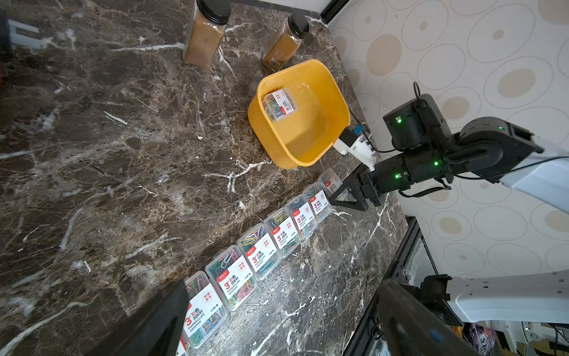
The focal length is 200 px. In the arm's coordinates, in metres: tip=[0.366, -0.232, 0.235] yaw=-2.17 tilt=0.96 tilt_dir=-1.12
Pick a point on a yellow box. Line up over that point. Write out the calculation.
Yellow box: at (295, 140)
Where the gripper would land: (185, 262)
Offset right in the picture: about 0.188 m
Offset up in the picture: about 0.226 m
Picture right, in the arm's axes = (cos(yaw), sin(yaw)) = (cos(-2.17), sin(-2.17)) = (-0.564, -0.826)
Picture up, in the arm's axes = (-sin(yaw), cos(yaw)) = (0.826, -0.564)
Move = offset right * picture right + offset up * picture up = 0.188 * (-0.564, -0.826) + 0.226 * (0.826, -0.564) = (0.081, -0.283) m
Goal = tip + move = (0.366, -0.232) + (0.081, -0.283) = (0.447, -0.515) m
Distance to move = sqrt(0.081^2 + (-0.283)^2) = 0.294 m
Lined up before moving (within 0.02 m)? 0.294 >= 0.02, so no
